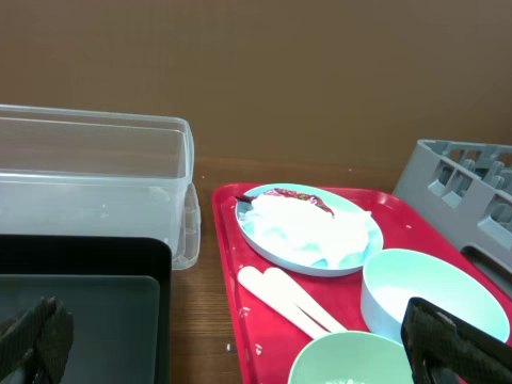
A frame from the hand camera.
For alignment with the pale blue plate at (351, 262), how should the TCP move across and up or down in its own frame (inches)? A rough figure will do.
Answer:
right 5in and down 7in
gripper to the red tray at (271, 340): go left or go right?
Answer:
right
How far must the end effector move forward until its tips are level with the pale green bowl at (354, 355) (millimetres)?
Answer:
approximately 104mm
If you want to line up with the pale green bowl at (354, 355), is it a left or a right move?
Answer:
right
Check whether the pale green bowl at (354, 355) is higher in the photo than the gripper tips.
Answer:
no
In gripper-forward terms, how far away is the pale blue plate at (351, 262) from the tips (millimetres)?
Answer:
approximately 251mm
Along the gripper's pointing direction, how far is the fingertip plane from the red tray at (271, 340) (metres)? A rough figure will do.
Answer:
approximately 0.14m
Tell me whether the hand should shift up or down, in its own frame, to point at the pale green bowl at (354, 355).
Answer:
down
